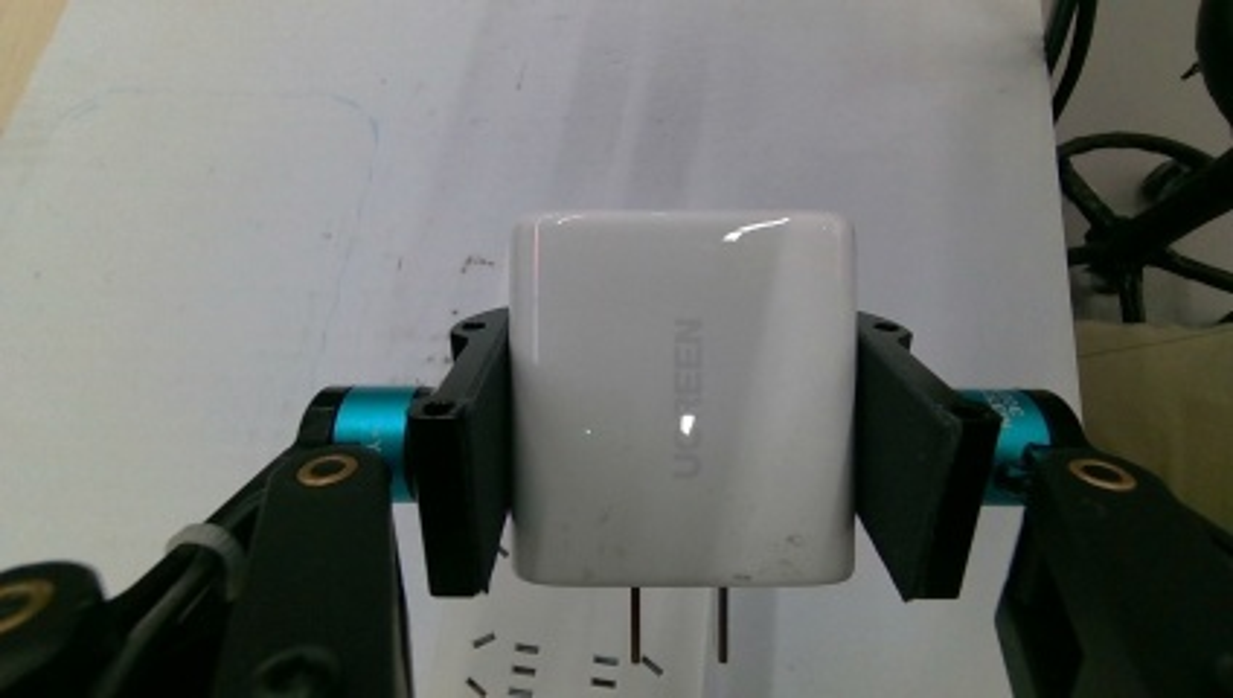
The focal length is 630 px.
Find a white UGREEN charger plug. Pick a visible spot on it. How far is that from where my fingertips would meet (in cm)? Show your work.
Where the fingertips would meet: at (670, 390), depth ~ 11.4 cm
White UGREEN charger plug: at (681, 312), depth ~ 7.4 cm
Ahead = object depth - fingertip depth = 7.4 - 11.4 = -4.0 cm
Right of the fingertips ~ -0.2 cm
Down from the fingertips ~ -1.2 cm
Distance = sqrt(ahead**2 + right**2 + down**2) = sqrt((-4.0)**2 + (-0.2)**2 + (-1.2)**2) = 4.2 cm
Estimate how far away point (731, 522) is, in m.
0.075
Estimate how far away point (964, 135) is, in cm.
27.1
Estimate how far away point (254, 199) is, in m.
0.291
